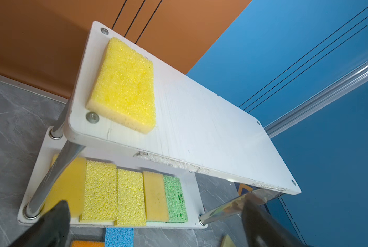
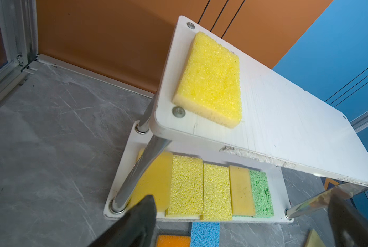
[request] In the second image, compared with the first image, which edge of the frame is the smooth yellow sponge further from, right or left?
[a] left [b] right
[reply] [a] left
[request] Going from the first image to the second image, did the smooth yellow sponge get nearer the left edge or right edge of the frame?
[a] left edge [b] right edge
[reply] [b] right edge
